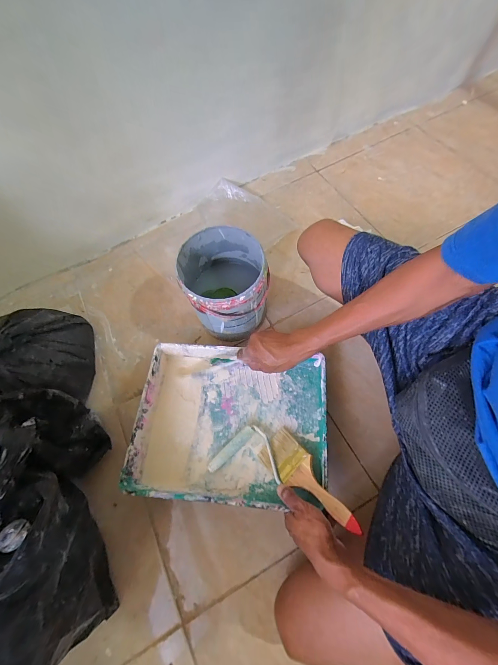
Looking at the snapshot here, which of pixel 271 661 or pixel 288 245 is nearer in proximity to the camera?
pixel 271 661

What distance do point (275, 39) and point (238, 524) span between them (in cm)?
91.0

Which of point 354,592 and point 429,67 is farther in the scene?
point 429,67

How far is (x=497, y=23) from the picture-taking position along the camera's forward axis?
0.851m

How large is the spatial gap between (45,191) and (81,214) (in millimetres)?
77

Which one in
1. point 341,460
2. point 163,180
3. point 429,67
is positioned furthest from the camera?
point 429,67

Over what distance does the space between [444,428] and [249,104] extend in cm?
74.8

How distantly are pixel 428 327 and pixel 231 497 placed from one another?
1.331 feet

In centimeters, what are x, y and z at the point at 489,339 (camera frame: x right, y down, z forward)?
(27.2, 0.8, 30.9)

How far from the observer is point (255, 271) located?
61.0cm

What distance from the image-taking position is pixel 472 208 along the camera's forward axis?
753 mm

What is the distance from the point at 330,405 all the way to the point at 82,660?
0.580 meters

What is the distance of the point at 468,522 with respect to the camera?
309 mm

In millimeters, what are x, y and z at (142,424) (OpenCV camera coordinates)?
(-198, 171, 506)

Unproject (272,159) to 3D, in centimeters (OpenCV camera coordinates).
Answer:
(7.1, -53.1, 83.9)

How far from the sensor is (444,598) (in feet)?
0.946

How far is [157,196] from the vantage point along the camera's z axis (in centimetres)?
70.6

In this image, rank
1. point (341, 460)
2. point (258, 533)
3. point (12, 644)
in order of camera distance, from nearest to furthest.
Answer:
1. point (12, 644)
2. point (258, 533)
3. point (341, 460)

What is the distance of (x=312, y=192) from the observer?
0.793m

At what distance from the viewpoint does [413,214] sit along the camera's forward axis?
74.4 centimetres

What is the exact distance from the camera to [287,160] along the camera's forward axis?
34.11 inches

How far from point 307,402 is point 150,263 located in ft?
1.721
